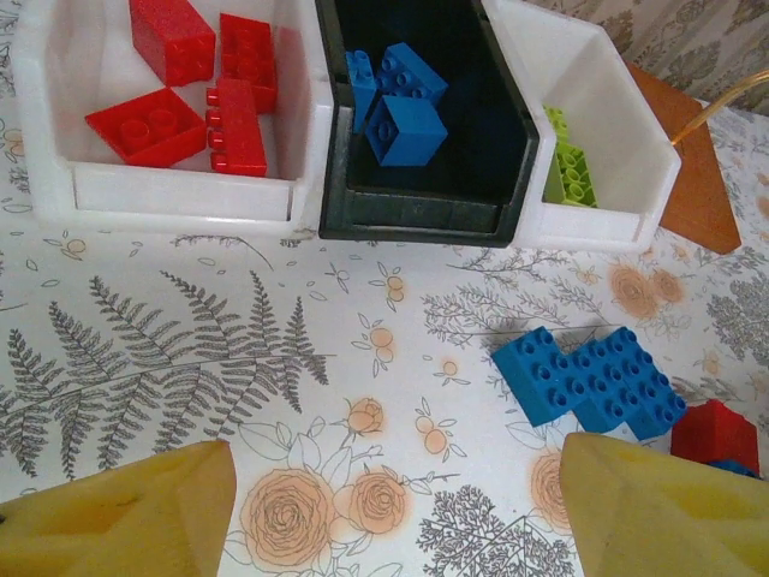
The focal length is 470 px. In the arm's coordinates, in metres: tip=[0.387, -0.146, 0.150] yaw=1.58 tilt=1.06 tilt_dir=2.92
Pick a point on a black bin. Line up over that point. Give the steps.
Black bin: pixel (421, 216)
Spot straight below the gripper: (283, 527)
Offset right in the image ≈ 0.052 m
Offset up in the image ≈ 0.151 m
Image right, in the arm's axes = (cos(yaw), sin(yaw)) = (cos(1.58), sin(1.58)) = (-0.009, 1.000)
Image up, in the arm's axes = (-sin(yaw), cos(yaw)) = (-1.000, -0.009)
Move = offset right · image right + offset up · image up = 0.052 · (-0.009, 1.000) + 0.151 · (-1.000, -0.009) = (-0.151, 0.051) m
Target = tip + move = (0.387, -0.146) + (-0.151, 0.051) = (0.236, -0.095) m
Length of the move = √((-0.151)² + 0.051²) = 0.159 m
Lined up before the move (within 0.02 m)? 0.159 ≥ 0.02, so no
